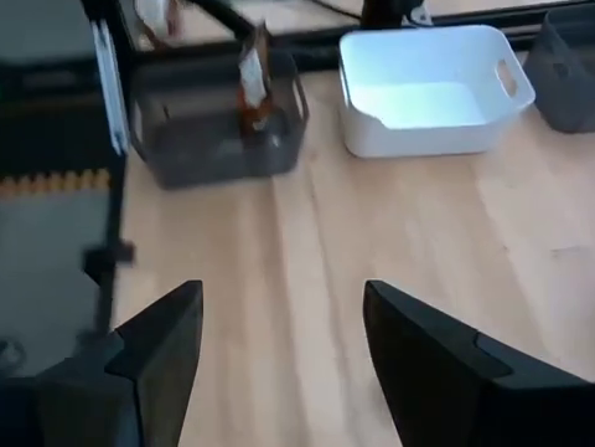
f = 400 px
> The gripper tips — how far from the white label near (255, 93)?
39.2cm
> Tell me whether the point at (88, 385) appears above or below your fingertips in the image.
below
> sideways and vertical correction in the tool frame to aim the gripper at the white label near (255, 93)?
right: 0.2cm, up: 3.5cm
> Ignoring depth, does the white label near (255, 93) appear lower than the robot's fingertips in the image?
no
